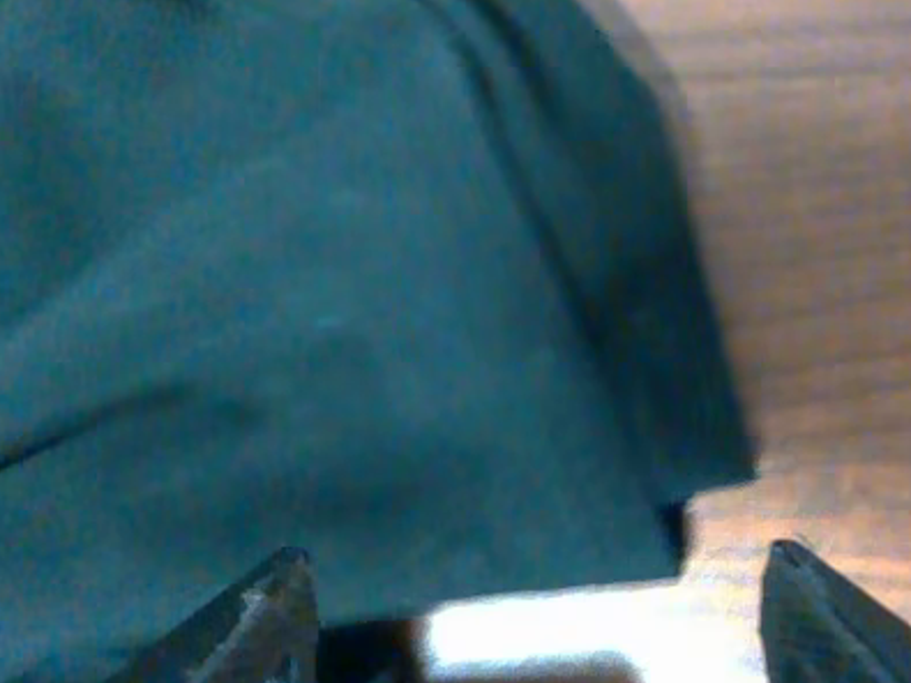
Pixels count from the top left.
which way to nudge the arm for the garment at pixel (312, 321), left or right
Tell me briefly.
Left, no doubt.

From the tips of the fingers, how far forward along the approach axis is the garment at pixel (312, 321)? Report lengths in millimetres. Tell me briefly.
93 millimeters.

